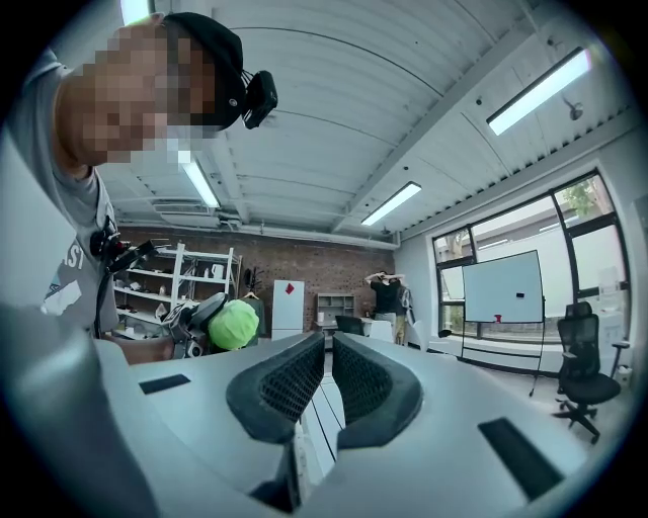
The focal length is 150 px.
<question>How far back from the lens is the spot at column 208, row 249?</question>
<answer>280.1 centimeters</answer>
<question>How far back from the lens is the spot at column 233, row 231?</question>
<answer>283.1 centimeters</answer>
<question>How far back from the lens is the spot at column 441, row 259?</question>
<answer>292.6 centimeters</answer>
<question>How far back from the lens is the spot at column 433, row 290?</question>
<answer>284.5 centimeters</answer>
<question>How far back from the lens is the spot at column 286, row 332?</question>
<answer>240.0 centimeters</answer>
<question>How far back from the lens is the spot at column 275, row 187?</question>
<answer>219.2 centimeters</answer>
